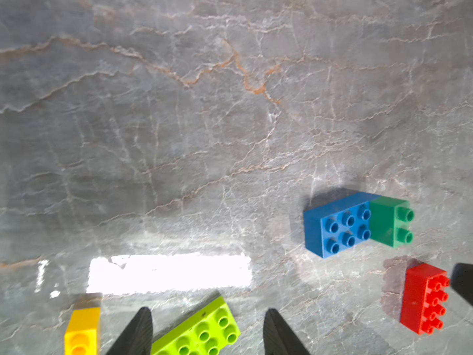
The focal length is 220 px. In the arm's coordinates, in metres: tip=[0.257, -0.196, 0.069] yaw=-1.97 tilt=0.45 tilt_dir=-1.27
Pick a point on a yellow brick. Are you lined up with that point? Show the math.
Yellow brick: pixel (80, 342)
Where the gripper would land: (173, 259)
Offset right in the image ≈ -0.056 m
Offset up in the image ≈ -0.026 m
Image right, in the arm's axes = (cos(yaw), sin(yaw)) = (cos(-1.97), sin(-1.97)) = (-0.389, -0.921)
Image up, in the arm's axes = (-sin(yaw), cos(yaw)) = (0.921, -0.389)
Move = offset right × image right + offset up × image up = -0.056 × (-0.389, -0.921) + (-0.026) × (0.921, -0.389) = (-0.002, 0.062) m
New position = tip + move = (0.257, -0.196) + (-0.002, 0.062) = (0.255, -0.134) m
Length of the move = √((-0.002)² + 0.062²) = 0.062 m
Lined up (within 0.02 m)? 0.062 ≥ 0.02, so no
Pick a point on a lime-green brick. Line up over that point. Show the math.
Lime-green brick: pixel (195, 342)
Where the gripper would land: (173, 259)
Offset right in the image ≈ 0.011 m
Offset up in the image ≈ -0.057 m
Image right, in the arm's axes = (cos(yaw), sin(yaw)) = (cos(-1.97), sin(-1.97)) = (-0.389, -0.921)
Image up, in the arm's axes = (-sin(yaw), cos(yaw)) = (0.921, -0.389)
Move = offset right × image right + offset up × image up = 0.011 × (-0.389, -0.921) + (-0.057) × (0.921, -0.389) = (-0.057, 0.012) m
New position = tip + move = (0.257, -0.196) + (-0.057, 0.012) = (0.200, -0.184) m
Length of the move = √((-0.057)² + 0.012²) = 0.058 m
Lined up to begin with (within 0.02 m)? 0.058 ≥ 0.02, so no
